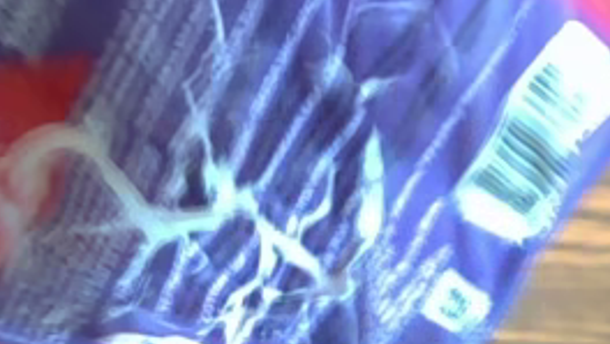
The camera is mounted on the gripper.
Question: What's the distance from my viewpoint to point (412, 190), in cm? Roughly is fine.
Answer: ~17 cm

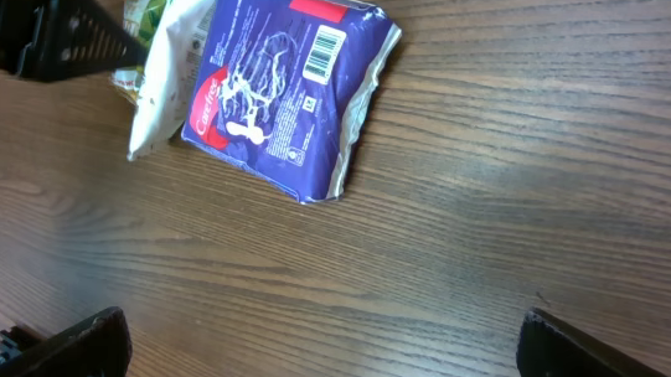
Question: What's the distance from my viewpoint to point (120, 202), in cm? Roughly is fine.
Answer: ~42 cm

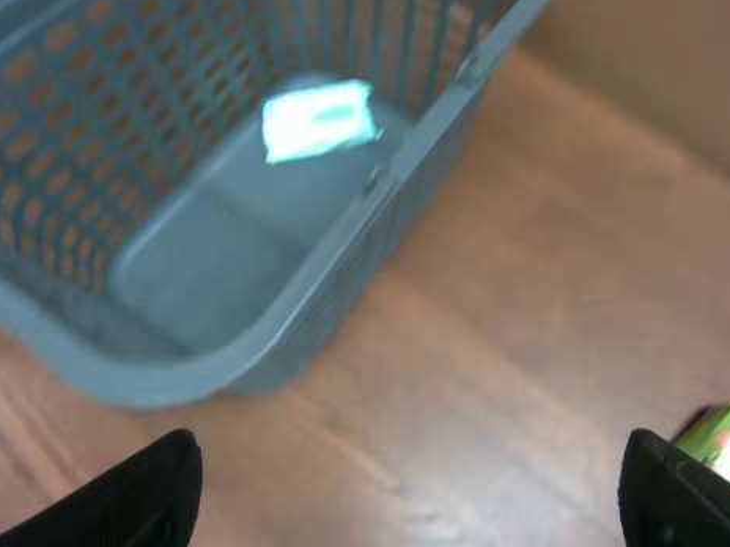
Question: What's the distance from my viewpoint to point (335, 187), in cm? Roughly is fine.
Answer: ~57 cm

